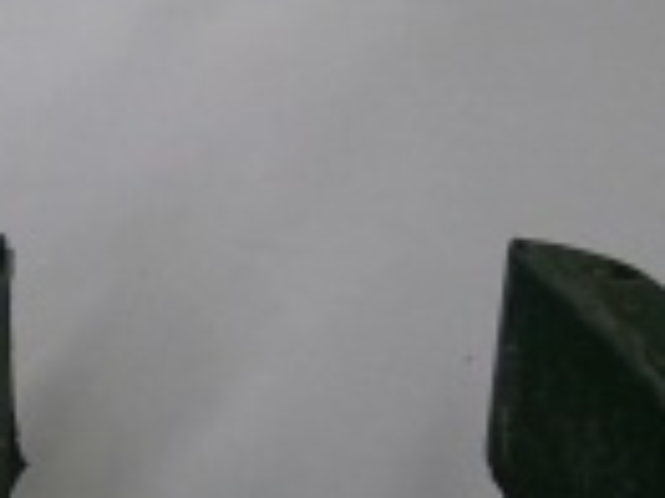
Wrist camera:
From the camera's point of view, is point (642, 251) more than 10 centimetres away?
Yes
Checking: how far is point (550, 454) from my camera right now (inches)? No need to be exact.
4 inches
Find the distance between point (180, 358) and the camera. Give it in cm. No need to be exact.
15 centimetres
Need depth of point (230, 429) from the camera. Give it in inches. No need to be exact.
6 inches
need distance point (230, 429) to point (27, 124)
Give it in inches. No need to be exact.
2 inches
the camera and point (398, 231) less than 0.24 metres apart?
Yes
